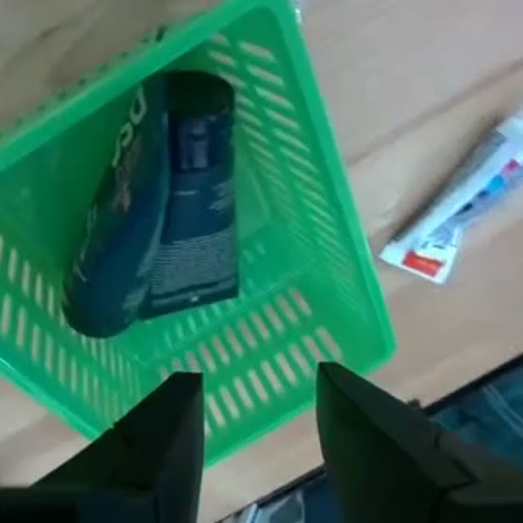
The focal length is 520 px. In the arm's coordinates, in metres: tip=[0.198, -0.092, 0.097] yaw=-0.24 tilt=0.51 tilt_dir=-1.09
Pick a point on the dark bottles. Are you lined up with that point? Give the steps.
Dark bottles: at (159, 206)
Where the gripper would land: (163, 210)
Error right in the image ~ -0.001 m
Error up in the image ~ 0.002 m
Image right, in the arm's axes = (cos(yaw), sin(yaw)) = (cos(-0.24), sin(-0.24)) = (0.971, -0.238)
Image up, in the arm's axes = (-sin(yaw), cos(yaw)) = (0.238, 0.971)
Move = error right * image right + error up * image up = -0.001 * (0.971, -0.238) + 0.002 * (0.238, 0.971) = (0.000, 0.002) m
Target = tip + move = (0.198, -0.092) + (0.000, 0.002) = (0.198, -0.090) m
Distance to move = sqrt(0.000**2 + 0.002**2) = 0.002 m
Lined up (within 0.02 m)? 0.002 < 0.02, so yes
